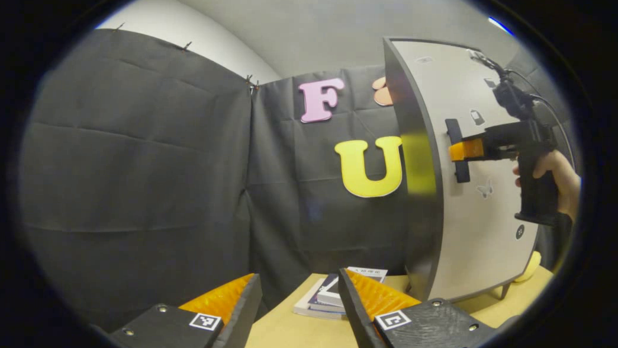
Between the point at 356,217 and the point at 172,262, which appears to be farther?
the point at 356,217

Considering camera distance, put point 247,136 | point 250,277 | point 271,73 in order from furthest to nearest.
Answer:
point 271,73, point 247,136, point 250,277

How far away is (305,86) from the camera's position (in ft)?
3.546

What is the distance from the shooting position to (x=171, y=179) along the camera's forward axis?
60.7 centimetres

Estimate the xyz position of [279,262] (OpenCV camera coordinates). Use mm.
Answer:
(-160, 552, 931)

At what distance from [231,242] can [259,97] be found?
101.3 cm

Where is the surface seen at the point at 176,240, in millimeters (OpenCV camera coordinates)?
(-519, 292, 568)

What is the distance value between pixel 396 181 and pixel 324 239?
48.8 cm

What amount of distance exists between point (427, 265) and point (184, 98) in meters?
1.146

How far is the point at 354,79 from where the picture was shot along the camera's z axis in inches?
40.18

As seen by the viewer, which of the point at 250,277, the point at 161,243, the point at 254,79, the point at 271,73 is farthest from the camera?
the point at 271,73

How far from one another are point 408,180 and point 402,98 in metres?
0.332

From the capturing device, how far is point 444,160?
33.0cm

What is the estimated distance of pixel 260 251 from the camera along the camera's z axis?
94.4 centimetres

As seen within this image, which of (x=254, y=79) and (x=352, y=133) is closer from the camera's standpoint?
(x=352, y=133)

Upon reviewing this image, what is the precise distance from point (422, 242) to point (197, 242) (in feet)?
2.725

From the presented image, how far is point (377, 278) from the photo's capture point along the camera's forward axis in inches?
21.93

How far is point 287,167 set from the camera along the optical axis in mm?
1015

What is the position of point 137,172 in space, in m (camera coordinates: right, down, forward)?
(-0.607, -0.018, 0.464)

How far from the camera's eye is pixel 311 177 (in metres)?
0.980

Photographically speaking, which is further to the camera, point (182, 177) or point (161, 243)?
point (182, 177)

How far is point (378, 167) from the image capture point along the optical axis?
0.897 metres

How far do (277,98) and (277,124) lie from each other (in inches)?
8.82
